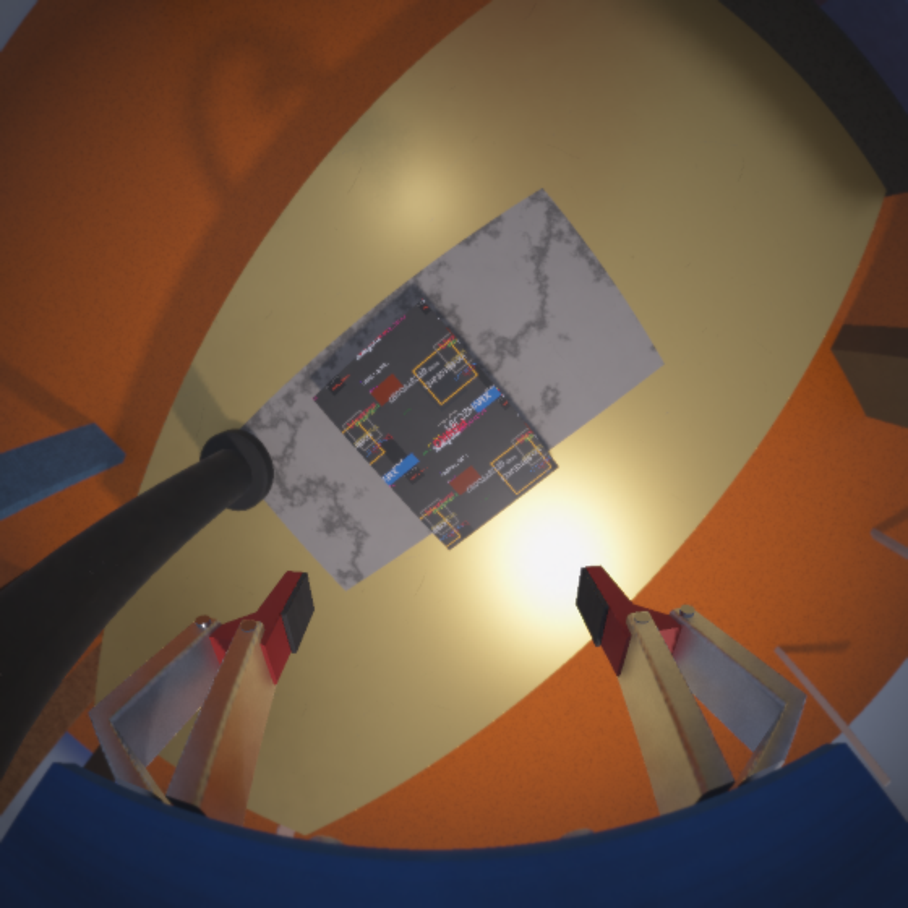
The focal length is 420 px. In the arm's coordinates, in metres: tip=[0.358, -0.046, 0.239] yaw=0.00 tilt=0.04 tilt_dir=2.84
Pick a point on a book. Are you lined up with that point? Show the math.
Book: pixel (435, 427)
Where the gripper would land: (452, 432)
Gap right in the picture ~ -0.016 m
Gap up in the picture ~ 0.005 m
Picture right, in the arm's axes = (cos(yaw), sin(yaw)) = (cos(0.00), sin(0.00)) = (1.000, 0.000)
Picture up, in the arm's axes = (-sin(yaw), cos(yaw)) = (0.000, 1.000)
Move = gap right * picture right + gap up * picture up = -0.016 * (1.000, 0.000) + 0.005 * (0.000, 1.000) = (-0.016, 0.005) m
New position = tip + move = (0.358, -0.046) + (-0.016, 0.005) = (0.342, -0.041) m
Distance to move = sqrt((-0.016)**2 + 0.005**2) = 0.017 m
Lined up (within 0.02 m)? 0.017 < 0.02, so yes
